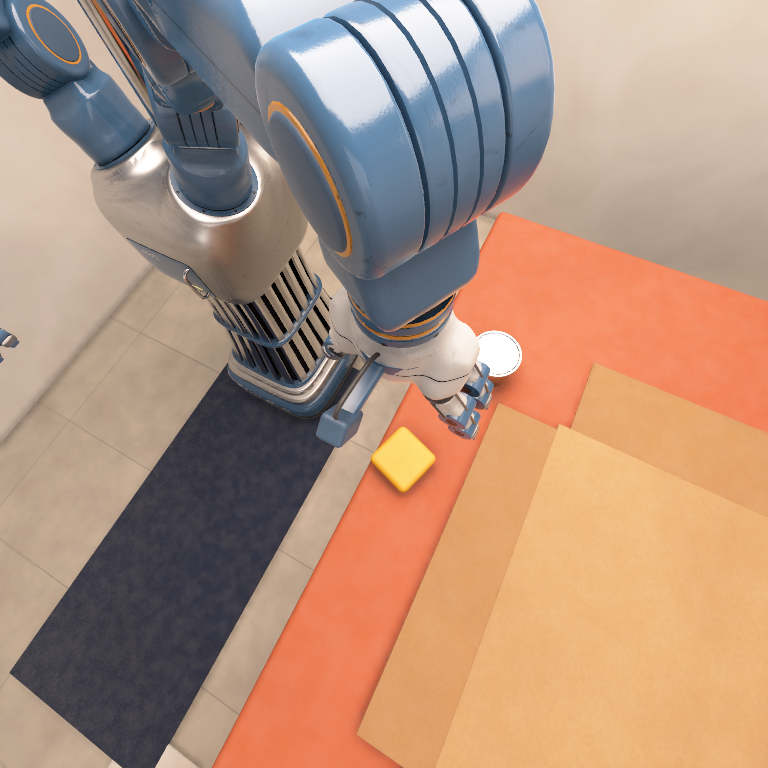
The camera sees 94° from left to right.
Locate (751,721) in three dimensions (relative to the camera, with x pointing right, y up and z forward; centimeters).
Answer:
(58.2, -53.4, 56.6)

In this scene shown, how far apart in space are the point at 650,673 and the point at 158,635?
4.989 ft

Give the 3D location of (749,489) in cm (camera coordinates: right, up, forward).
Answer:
(70.5, -20.3, 68.9)

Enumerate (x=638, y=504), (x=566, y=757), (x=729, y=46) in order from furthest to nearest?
(x=729, y=46) → (x=638, y=504) → (x=566, y=757)

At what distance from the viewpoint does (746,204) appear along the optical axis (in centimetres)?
131.9

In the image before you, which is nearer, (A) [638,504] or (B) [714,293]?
(A) [638,504]

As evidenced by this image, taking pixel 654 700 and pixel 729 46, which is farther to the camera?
pixel 729 46

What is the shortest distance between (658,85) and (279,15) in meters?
1.63

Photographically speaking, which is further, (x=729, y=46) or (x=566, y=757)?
(x=729, y=46)

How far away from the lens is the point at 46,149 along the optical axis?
4.332 feet

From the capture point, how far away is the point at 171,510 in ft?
4.78

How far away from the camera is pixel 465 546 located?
672mm

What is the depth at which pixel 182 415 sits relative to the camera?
160.6cm

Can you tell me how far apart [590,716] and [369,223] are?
0.82 meters

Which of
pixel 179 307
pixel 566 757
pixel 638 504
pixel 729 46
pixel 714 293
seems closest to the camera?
pixel 566 757

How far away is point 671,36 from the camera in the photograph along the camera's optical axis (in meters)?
1.05

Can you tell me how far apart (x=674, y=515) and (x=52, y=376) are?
7.716 feet

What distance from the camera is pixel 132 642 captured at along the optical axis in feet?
4.28

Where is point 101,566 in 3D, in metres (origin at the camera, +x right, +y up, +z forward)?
(-1.104, -0.713, 1.397)

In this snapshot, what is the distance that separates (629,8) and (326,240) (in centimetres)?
157.2

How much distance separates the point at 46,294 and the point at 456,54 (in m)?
2.06

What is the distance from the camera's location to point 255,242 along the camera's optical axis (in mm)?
782

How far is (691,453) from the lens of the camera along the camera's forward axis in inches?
28.23
